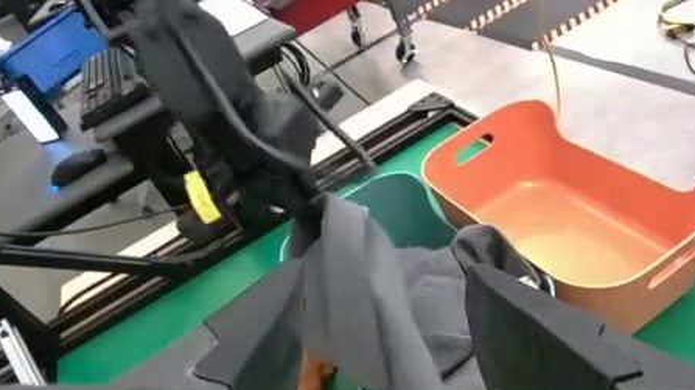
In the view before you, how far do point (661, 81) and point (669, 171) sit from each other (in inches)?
23.29

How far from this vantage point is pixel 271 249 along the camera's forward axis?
0.765 meters

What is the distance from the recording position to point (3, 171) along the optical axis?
123.6 centimetres

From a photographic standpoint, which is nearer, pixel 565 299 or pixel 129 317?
pixel 565 299

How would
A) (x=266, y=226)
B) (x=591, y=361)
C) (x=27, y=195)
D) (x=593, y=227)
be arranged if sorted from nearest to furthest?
(x=591, y=361), (x=593, y=227), (x=266, y=226), (x=27, y=195)

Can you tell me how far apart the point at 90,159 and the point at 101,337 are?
47.1 cm

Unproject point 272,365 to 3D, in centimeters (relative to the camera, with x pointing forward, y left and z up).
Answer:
(7.7, 1.2, -2.6)

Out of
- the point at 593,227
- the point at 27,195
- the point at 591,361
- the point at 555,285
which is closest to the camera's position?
the point at 591,361

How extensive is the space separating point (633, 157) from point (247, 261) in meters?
1.656

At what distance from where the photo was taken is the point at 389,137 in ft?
2.858

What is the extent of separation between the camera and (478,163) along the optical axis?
0.654m

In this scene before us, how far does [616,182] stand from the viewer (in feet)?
1.893

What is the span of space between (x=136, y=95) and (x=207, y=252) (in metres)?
0.435

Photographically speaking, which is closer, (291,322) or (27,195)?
(291,322)

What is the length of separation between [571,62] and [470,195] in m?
2.133

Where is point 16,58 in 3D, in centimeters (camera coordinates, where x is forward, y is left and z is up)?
(214.0, 143.3, 59.2)

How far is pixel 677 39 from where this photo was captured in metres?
2.332

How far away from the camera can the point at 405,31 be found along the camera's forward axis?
9.869ft

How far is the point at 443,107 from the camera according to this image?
2.872 feet

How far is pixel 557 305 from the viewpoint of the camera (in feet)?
0.273

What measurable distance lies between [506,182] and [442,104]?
0.812 feet

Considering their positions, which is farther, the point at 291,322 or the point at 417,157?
the point at 417,157

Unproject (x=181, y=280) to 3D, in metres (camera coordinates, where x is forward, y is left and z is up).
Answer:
(0.770, 0.255, -0.131)
